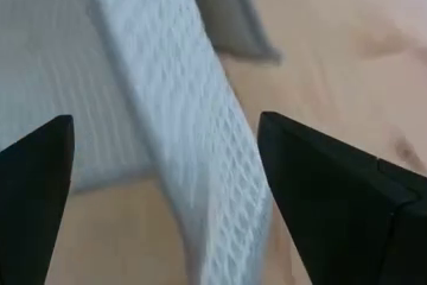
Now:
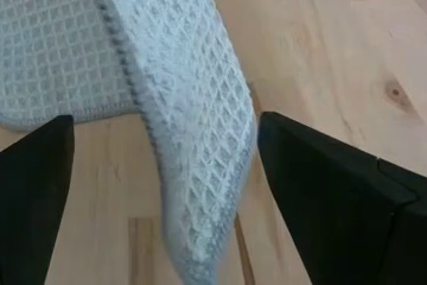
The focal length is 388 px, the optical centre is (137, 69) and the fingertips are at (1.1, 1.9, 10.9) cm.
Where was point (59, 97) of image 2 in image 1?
[81, 164]
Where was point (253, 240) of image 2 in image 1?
out of view
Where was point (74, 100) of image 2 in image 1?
[95, 166]
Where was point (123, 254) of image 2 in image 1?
out of view
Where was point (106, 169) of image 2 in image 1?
[127, 237]
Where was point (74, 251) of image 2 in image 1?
out of view
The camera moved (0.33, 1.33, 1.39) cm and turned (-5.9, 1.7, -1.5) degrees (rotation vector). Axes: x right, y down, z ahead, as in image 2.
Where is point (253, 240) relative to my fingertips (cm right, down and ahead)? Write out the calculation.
Match in image 1: out of view, so can't triangulate
Estimated depth ≈ 14.8 cm
Right of the camera = (x - centre x) * depth / focal length = (253 - 137) * 14.8 / 388 = 4.4 cm
Down from the camera = (y - centre y) * depth / focal length = (240 - 69) * 14.8 / 388 = 6.5 cm
Offset = (right, down, depth) - fingertips = (4.4, 6.5, 14.8) - (1.1, 1.9, 10.9) = (3.3, 4.6, 3.9) cm
Is that point where the fingertips would close? no
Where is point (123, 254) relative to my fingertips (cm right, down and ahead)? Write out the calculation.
Match in image 1: out of view, so can't triangulate
Estimated depth ≈ 15.5 cm
Right of the camera = (x - centre x) * depth / focal length = (123 - 137) * 15.5 / 388 = -0.6 cm
Down from the camera = (y - centre y) * depth / focal length = (254 - 69) * 15.5 / 388 = 7.4 cm
Offset = (right, down, depth) - fingertips = (-0.6, 7.4, 15.5) - (1.1, 1.9, 10.9) = (-1.7, 5.5, 4.6) cm
Is that point where the fingertips would close? no
